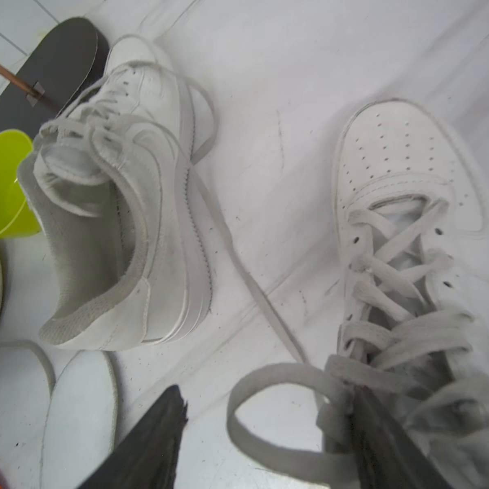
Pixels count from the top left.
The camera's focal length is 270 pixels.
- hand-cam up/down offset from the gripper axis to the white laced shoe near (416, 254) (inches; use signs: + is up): +1
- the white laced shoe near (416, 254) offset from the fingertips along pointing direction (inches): 2
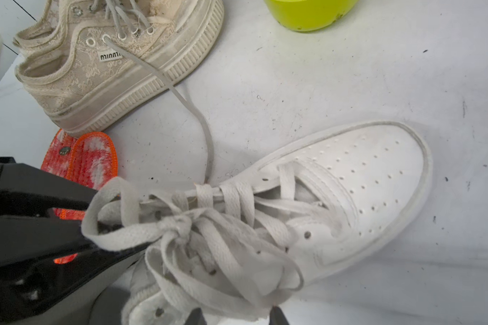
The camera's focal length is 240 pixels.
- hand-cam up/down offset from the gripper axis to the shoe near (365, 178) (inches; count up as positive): +1
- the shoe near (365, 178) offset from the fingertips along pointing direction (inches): 3
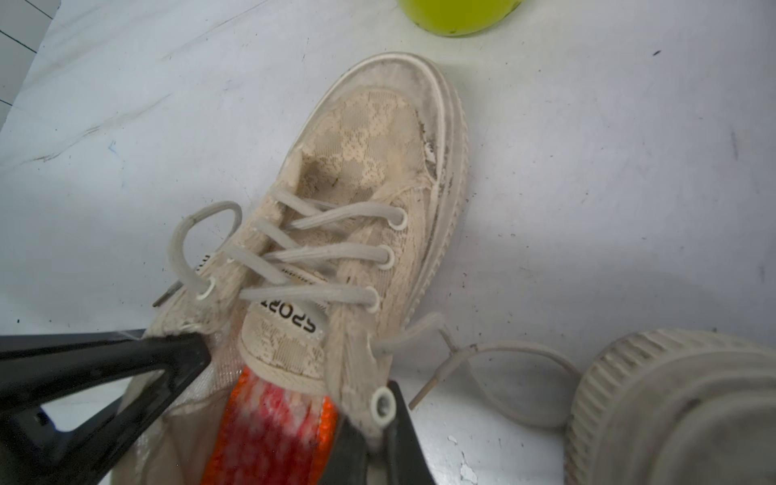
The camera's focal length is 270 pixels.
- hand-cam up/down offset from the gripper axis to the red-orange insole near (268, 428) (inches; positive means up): -1
